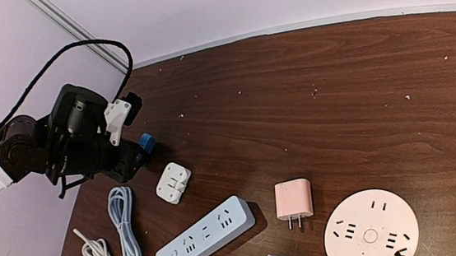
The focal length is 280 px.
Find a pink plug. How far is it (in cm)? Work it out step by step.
Location: (293, 199)
Edge pixels: (275, 205), (311, 201)
Apparent size = sqrt((311 - 275)^2 + (205 - 201)^2) = 36 px
Real size: about 4.4 cm
Distance from the camera = focal length * real size / apparent size = 280 * 4.4 / 36 = 34.2 cm
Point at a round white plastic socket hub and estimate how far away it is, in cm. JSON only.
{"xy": [374, 225], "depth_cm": 26.2}
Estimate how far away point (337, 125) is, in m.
0.368
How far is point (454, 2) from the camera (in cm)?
35.2
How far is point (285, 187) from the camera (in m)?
0.336
